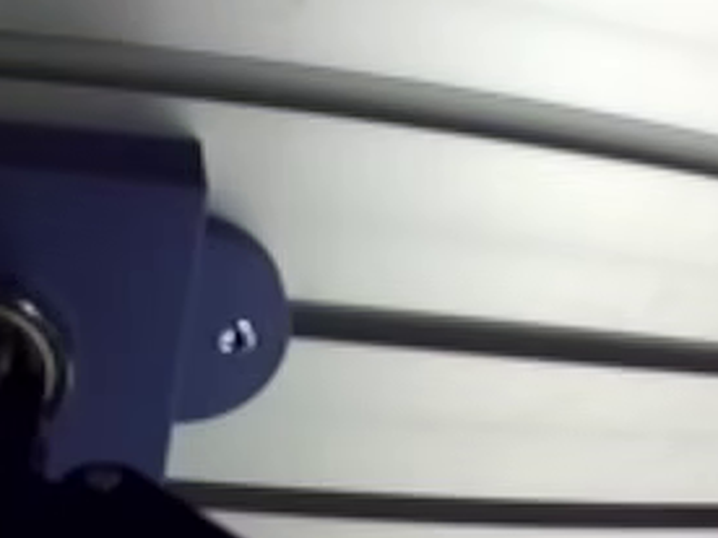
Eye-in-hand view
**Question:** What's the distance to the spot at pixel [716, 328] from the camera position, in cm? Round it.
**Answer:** 23 cm

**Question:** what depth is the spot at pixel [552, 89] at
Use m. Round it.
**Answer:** 0.20 m

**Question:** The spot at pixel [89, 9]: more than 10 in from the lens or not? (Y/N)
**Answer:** N

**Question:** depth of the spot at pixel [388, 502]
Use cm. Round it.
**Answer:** 24 cm

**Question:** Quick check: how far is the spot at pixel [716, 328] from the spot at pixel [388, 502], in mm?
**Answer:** 92 mm

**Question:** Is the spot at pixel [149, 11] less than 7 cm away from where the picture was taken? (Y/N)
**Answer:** N

